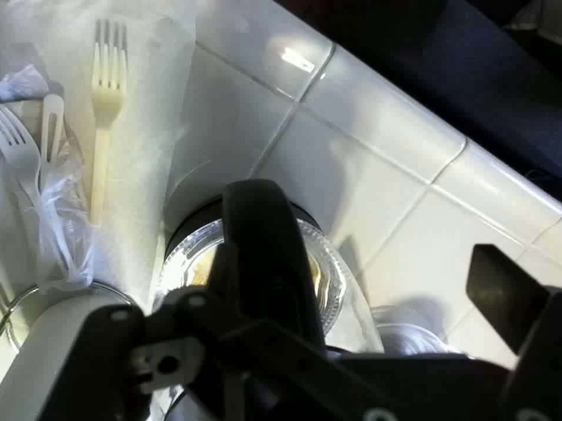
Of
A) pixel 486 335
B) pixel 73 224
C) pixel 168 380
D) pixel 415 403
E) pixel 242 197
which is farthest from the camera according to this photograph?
pixel 486 335

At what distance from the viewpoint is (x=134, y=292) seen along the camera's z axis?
0.400 meters

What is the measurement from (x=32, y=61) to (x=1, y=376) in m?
0.308

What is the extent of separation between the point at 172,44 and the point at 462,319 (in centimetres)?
42.4

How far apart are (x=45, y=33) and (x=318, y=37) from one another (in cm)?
19.5

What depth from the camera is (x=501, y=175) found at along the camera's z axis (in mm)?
417

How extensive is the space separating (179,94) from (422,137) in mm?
212

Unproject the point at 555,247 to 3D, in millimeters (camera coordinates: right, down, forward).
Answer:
(295, 40, 471)

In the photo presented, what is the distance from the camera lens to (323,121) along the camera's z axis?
36.2 cm

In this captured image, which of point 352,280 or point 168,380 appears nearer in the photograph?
point 168,380

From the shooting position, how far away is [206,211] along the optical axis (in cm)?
35.1

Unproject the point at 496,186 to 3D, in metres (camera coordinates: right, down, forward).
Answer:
(0.209, -0.024, 0.422)

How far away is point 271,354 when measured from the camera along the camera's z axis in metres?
0.086

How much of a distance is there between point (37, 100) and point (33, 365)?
200 mm

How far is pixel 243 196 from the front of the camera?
0.689 ft

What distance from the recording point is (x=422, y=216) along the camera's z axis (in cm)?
42.4

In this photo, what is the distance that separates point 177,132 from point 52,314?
0.198 m

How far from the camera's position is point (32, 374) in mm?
317

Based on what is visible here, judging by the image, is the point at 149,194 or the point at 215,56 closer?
the point at 215,56

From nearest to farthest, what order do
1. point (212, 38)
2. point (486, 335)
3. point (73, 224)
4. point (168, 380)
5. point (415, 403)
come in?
1. point (415, 403)
2. point (168, 380)
3. point (212, 38)
4. point (73, 224)
5. point (486, 335)

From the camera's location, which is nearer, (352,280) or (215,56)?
(215,56)

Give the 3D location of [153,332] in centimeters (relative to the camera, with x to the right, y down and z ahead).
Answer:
(-3.2, 3.1, 10.8)

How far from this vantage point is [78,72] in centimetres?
30.6
